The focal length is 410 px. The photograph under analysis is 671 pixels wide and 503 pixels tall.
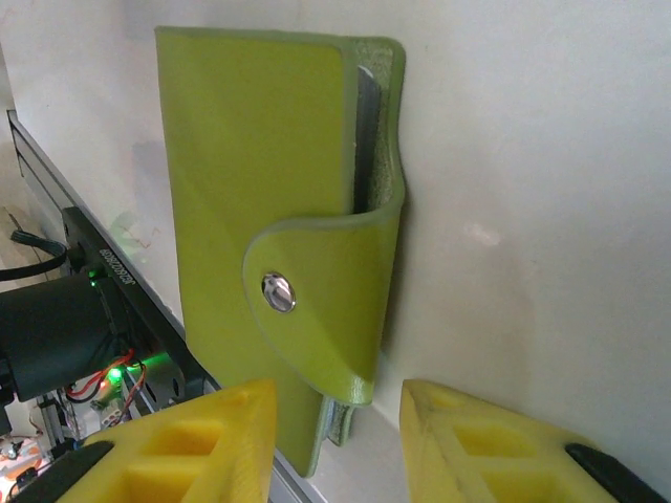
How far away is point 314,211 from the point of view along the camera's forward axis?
8.2cm

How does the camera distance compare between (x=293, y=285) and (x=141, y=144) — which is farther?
(x=141, y=144)

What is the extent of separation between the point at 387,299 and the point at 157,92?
0.409ft

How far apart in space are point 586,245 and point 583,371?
21 millimetres

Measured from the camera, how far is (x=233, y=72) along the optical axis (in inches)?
3.46

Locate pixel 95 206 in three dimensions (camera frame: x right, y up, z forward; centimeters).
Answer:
(-15.7, 3.0, 27.0)

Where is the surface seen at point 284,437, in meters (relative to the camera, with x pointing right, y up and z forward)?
(-0.014, -0.054, 0.118)

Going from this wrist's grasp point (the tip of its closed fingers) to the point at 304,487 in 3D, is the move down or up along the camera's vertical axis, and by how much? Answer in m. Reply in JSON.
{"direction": "down", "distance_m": 0.053}

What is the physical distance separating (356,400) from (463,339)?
0.092 feet

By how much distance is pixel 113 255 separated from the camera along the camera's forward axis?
262 mm

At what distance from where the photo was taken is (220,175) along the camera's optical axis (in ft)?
0.339

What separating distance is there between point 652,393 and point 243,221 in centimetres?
8.5

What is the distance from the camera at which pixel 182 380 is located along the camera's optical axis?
197mm

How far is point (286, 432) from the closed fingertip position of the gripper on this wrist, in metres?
0.032

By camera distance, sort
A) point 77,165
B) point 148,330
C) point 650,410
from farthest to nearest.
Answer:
point 77,165 → point 148,330 → point 650,410

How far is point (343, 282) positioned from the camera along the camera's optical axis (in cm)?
8.0

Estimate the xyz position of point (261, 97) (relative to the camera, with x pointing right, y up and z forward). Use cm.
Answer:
(-1.5, 3.1, 8.4)

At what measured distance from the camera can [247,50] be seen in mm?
82

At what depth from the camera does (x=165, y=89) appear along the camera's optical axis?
0.365ft

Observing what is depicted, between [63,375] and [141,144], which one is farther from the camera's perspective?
[63,375]

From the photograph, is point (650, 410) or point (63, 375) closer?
point (650, 410)

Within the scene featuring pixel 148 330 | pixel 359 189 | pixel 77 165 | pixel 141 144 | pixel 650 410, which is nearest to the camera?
pixel 650 410

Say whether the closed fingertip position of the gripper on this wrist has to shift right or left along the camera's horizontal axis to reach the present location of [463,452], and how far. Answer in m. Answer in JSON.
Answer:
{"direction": "right", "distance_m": 0.019}

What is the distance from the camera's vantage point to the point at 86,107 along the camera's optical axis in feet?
0.760

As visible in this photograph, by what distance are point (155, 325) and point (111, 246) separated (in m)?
0.082

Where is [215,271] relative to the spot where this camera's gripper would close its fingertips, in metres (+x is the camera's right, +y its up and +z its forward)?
(-0.036, 0.028, 0.027)

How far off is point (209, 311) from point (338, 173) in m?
0.078
